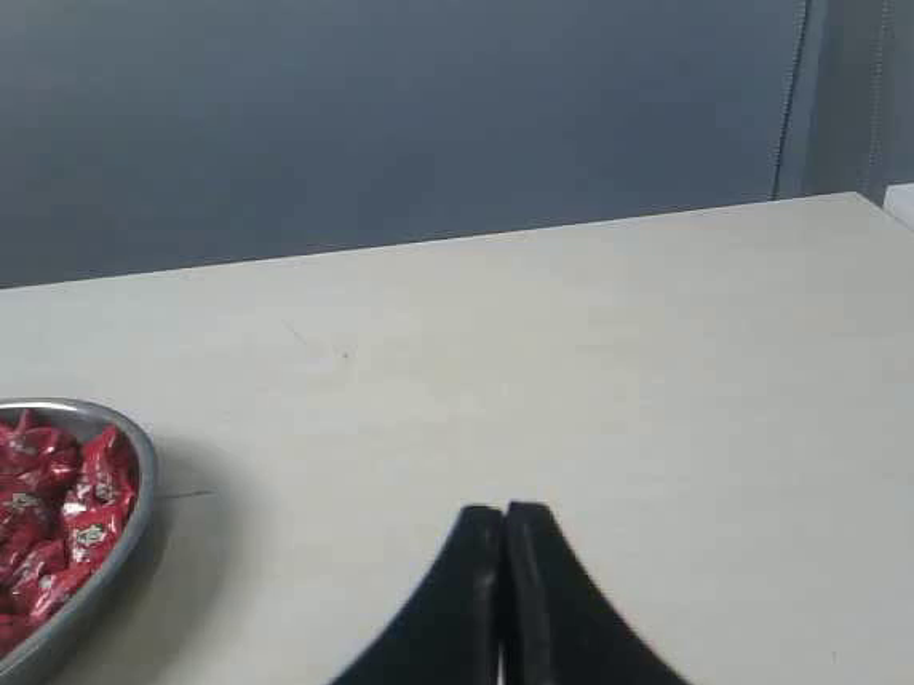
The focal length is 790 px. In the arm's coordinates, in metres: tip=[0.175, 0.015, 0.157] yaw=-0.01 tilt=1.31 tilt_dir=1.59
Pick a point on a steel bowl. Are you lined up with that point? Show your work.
Steel bowl: pixel (40, 653)
Where the gripper would land if lowered vertically: below the image
Offset right in the image ≈ -0.195 m
Offset up in the image ≈ 0.102 m
Image right, in the arm's axes = (cos(yaw), sin(yaw)) = (cos(-0.01), sin(-0.01)) = (1.000, -0.010)
Image up, in the arm's axes = (-sin(yaw), cos(yaw)) = (0.010, 1.000)
Move = offset right · image right + offset up · image up = -0.195 · (1.000, -0.010) + 0.102 · (0.010, 1.000) = (-0.194, 0.104) m
Goal = tip + move = (0.175, 0.015) + (-0.194, 0.104) = (-0.019, 0.119) m
Length of the move = √((-0.194)² + 0.104²) = 0.220 m
Lined up (within 0.02 m)? 0.220 ≥ 0.02, so no
